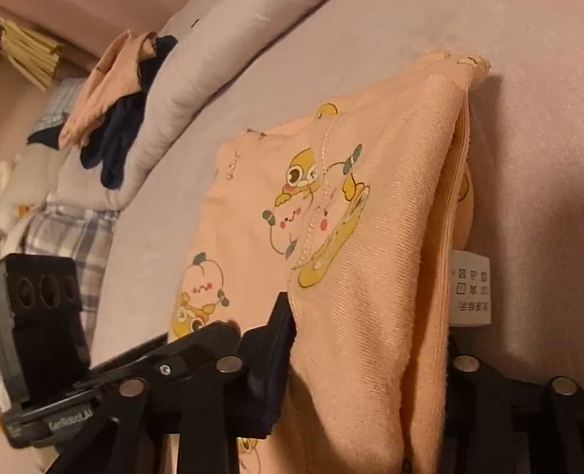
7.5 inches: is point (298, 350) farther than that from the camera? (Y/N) N
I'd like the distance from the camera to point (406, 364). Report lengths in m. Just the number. 0.067
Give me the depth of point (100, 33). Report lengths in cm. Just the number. 86.8
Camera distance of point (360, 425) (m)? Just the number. 0.063
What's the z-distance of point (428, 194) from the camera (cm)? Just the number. 7.3
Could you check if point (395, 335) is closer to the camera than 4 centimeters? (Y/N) N
